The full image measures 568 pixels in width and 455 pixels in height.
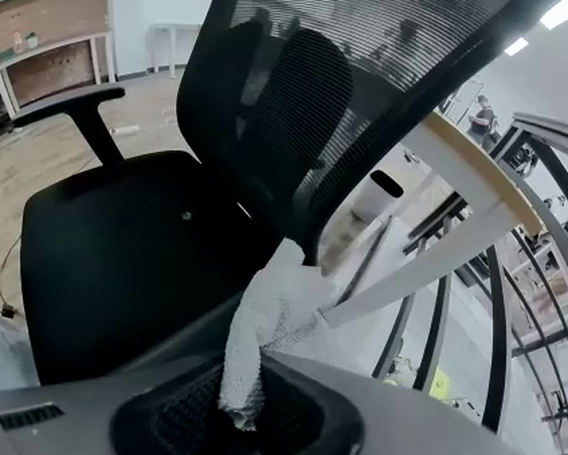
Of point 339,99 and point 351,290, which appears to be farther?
point 351,290

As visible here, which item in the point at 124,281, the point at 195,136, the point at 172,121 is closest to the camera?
the point at 124,281

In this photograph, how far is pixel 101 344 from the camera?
0.18 metres

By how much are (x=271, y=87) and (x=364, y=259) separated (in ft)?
3.43

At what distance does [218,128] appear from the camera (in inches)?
14.00

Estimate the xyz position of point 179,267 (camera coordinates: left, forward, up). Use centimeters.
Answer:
(17.2, 30.1, -6.5)

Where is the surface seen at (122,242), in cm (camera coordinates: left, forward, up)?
(28.2, 28.8, -2.0)

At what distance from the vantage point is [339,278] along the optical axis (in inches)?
39.43

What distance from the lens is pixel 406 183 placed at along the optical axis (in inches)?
87.27

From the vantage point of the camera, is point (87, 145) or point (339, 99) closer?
point (339, 99)

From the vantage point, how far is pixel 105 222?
0.971 ft

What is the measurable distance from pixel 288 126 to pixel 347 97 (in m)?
0.09

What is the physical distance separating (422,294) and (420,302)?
5.4cm

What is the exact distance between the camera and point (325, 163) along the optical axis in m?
0.25

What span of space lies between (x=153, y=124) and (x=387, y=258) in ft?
6.32

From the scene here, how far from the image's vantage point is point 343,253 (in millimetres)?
1126

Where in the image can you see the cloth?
(265,314)

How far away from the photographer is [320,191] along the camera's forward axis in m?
0.26
